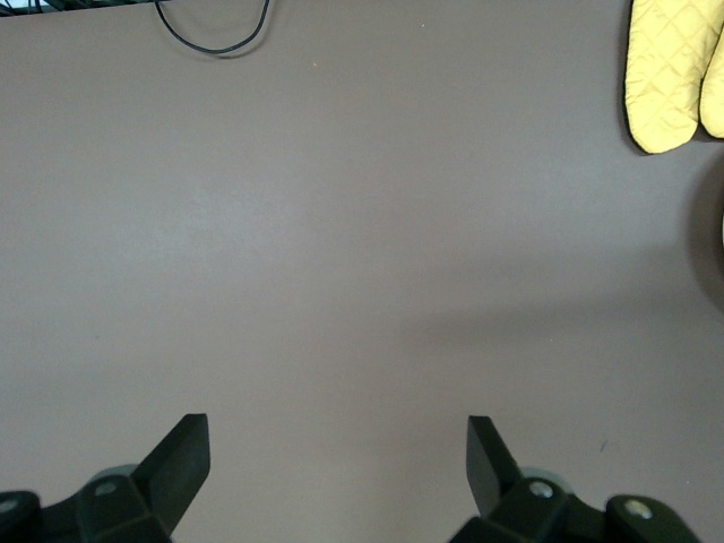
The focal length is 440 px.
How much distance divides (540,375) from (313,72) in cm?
53.2

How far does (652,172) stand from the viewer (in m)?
0.612

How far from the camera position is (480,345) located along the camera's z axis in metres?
0.627

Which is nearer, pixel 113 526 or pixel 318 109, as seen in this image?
pixel 113 526

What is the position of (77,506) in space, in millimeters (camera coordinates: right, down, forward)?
(-65, 52, 99)

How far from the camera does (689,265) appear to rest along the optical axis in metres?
0.623

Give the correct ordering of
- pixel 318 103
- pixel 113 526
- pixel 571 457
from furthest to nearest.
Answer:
1. pixel 571 457
2. pixel 318 103
3. pixel 113 526

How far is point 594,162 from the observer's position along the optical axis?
61.0 centimetres

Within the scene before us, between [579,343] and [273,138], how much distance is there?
0.522m

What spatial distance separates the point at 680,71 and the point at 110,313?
0.857 metres

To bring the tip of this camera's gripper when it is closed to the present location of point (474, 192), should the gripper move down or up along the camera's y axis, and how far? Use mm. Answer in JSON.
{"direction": "up", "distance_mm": 179}

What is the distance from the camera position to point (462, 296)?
621 mm

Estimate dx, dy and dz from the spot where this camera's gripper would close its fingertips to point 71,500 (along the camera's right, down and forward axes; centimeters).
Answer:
(-6.1, -0.8, -5.9)

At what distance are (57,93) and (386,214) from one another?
481mm

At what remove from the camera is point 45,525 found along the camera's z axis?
0.322 ft

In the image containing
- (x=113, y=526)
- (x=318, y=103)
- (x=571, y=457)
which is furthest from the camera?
(x=571, y=457)

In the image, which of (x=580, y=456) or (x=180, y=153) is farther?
(x=580, y=456)

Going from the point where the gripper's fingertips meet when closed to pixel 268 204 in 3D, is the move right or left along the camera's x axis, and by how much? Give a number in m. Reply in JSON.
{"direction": "left", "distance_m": 0.124}

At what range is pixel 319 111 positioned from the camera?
0.600 metres

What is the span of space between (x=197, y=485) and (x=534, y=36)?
2.191 feet

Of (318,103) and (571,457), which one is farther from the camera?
(571,457)

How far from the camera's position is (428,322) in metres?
0.623

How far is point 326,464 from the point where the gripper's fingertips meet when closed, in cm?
52.2

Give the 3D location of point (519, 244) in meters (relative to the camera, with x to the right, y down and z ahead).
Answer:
(0.217, -0.044, 0.617)

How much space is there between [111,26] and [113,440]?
0.580 metres

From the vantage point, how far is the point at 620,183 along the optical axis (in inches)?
24.12

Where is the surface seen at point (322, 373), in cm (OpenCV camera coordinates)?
(-6.1, 13.9, 62.8)
